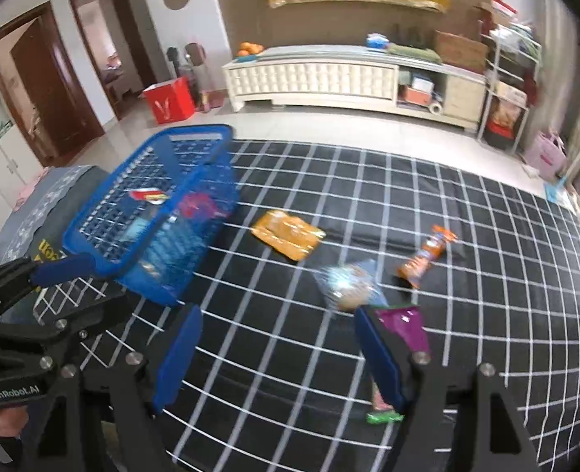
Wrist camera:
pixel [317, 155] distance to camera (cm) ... 45.8
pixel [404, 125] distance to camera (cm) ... 129.6
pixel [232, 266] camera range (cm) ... 32.7
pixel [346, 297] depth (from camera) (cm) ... 26.0
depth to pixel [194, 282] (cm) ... 31.7
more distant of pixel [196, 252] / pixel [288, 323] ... pixel [196, 252]
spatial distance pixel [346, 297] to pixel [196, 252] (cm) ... 19.9
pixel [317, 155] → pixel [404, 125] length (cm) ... 117.5
